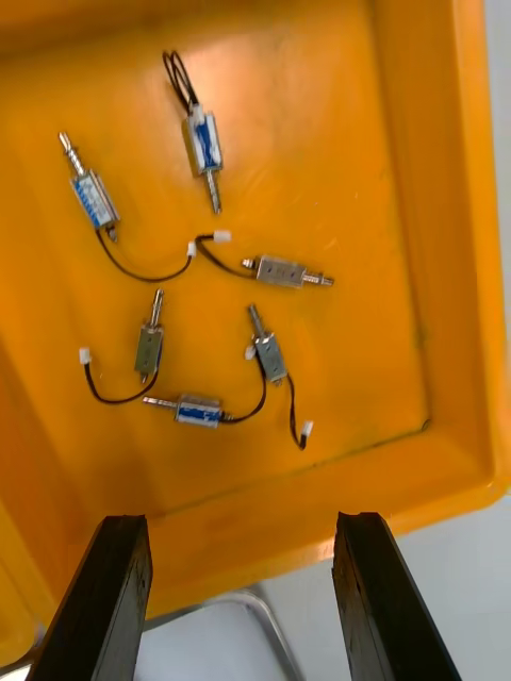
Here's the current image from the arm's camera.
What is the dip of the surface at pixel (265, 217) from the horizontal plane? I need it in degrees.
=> 1
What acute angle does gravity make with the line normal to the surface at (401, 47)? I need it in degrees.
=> 86
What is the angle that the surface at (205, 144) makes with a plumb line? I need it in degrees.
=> 88
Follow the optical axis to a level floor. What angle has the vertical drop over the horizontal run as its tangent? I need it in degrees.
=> 70
